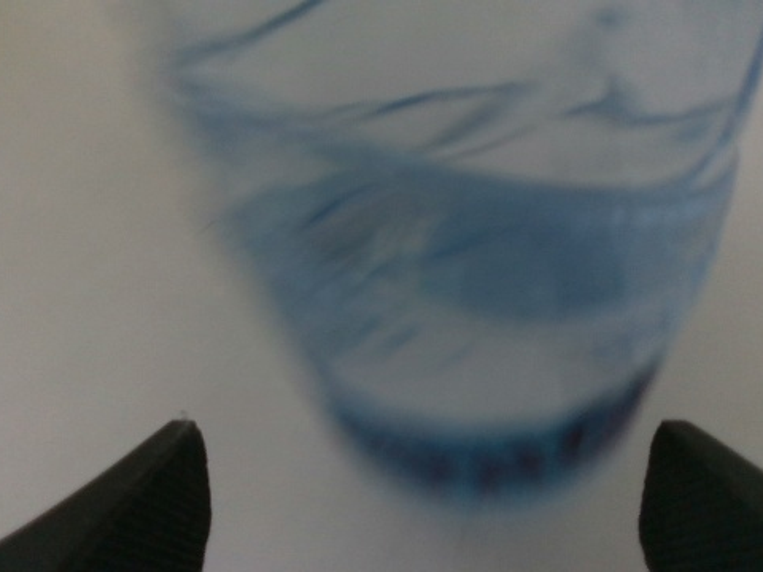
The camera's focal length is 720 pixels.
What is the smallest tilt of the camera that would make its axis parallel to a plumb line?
31 deg.
